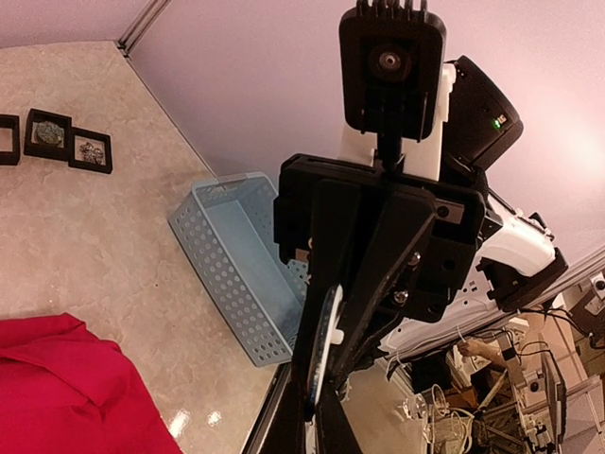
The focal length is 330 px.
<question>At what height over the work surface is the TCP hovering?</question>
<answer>I'd estimate 30.5 centimeters.</answer>
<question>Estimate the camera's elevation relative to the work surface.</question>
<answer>It's 37.3 centimeters up.</answer>
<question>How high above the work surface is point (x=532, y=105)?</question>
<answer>It's 57.7 centimeters up.</answer>
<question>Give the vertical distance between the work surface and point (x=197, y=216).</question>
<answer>Its height is 6.5 centimeters.</answer>
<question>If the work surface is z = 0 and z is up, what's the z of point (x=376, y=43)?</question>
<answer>Its height is 37.6 centimeters.</answer>
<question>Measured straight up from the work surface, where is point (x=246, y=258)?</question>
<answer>Its height is 0.0 centimeters.</answer>
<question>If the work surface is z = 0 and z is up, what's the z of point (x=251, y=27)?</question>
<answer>It's 22.6 centimeters up.</answer>
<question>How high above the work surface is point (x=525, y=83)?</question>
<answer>Its height is 58.6 centimeters.</answer>
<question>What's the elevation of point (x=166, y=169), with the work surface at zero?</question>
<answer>Its height is 0.0 centimeters.</answer>
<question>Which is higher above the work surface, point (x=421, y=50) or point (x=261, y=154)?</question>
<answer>It's point (x=421, y=50).</answer>
